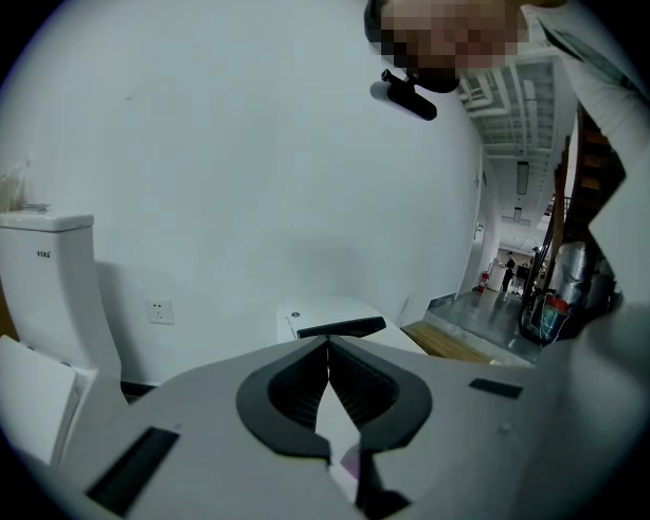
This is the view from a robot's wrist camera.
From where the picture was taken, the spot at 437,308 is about 48 in away.
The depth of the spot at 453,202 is 40 in.
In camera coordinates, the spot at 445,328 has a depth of 40 in.
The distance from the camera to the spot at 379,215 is 26 in.
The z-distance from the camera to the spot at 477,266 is 80 in.
